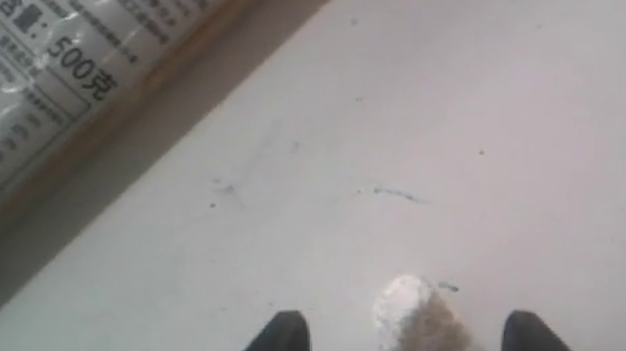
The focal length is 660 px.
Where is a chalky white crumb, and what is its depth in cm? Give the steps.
Pixel: (420, 322)
Edges: (381, 350), (444, 302)
Size in the image = sqrt((444 - 381)^2 + (350 - 302)^2) = 79 px
Real size ≈ 1.8 cm
Distance = focal length * real size / size in the image = 660 * 1.8 / 79 = 15.0 cm
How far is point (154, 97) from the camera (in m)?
0.176
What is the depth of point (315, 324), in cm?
15.3
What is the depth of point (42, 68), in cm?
14.9
